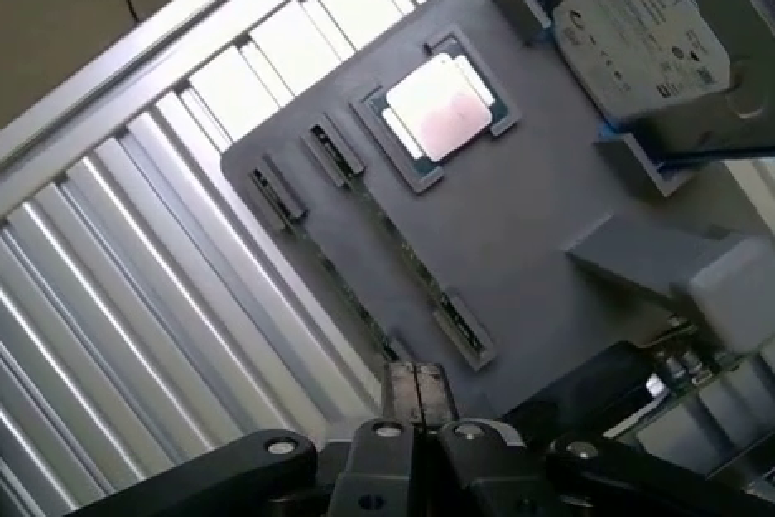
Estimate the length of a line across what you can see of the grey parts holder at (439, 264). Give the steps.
Real size ≈ 16.7 cm
Opposite edges: (338, 319), (601, 123)
Size in pixels = sqrt((601 - 338)^2 + (319 - 123)^2) = 328 px
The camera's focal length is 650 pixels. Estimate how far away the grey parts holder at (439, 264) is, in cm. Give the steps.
Distance = focal length * real size / size in pixels = 650 * 16.7 / 328 = 33.1 cm
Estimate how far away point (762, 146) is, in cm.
22.3
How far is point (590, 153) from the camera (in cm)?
32.8
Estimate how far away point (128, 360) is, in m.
0.347
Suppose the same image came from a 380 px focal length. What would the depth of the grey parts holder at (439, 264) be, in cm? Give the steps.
Distance = focal length * real size / size in pixels = 380 * 16.7 / 328 = 19.3 cm
